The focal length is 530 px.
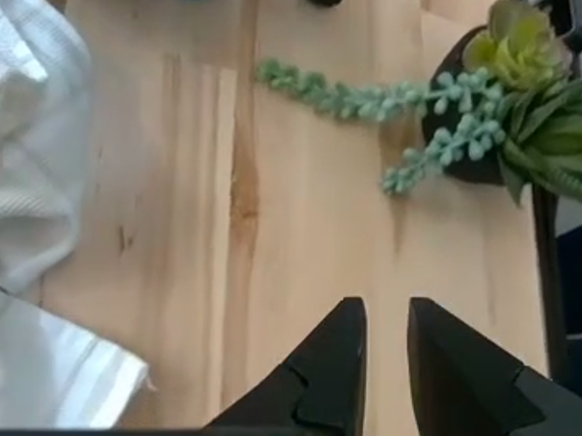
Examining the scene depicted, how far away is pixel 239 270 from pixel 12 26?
0.480 feet

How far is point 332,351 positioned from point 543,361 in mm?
331

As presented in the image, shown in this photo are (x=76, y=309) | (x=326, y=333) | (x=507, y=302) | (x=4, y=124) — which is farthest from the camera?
(x=507, y=302)

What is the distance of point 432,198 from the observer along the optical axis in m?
0.343

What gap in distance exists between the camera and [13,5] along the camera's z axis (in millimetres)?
239

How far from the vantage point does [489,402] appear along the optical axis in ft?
0.204

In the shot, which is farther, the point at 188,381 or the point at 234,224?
the point at 234,224

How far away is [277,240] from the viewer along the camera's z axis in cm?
29.4

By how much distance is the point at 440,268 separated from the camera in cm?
33.5

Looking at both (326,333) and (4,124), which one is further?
(4,124)

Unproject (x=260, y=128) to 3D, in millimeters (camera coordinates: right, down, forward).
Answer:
(-16, -50, 302)

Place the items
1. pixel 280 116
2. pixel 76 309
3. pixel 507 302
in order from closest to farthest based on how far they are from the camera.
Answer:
1. pixel 76 309
2. pixel 280 116
3. pixel 507 302

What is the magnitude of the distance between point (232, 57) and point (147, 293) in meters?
0.139

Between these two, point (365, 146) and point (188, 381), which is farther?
point (365, 146)

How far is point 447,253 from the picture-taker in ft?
1.112

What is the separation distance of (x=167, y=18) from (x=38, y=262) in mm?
148

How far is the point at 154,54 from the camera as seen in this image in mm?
288

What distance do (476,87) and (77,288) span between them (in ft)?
0.747

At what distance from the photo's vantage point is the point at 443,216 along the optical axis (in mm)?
344

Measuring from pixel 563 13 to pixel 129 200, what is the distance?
1.082 feet

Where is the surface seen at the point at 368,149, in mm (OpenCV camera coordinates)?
(49, -43, 330)

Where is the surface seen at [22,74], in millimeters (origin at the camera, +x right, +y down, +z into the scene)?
(-93, -50, 197)

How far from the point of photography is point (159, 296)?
26.2 cm
